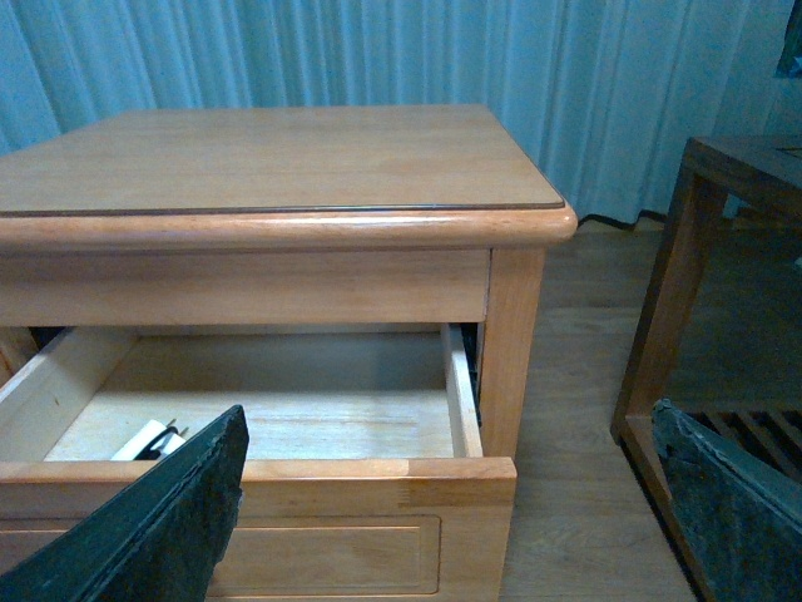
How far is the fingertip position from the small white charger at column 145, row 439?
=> approx 0.350 m
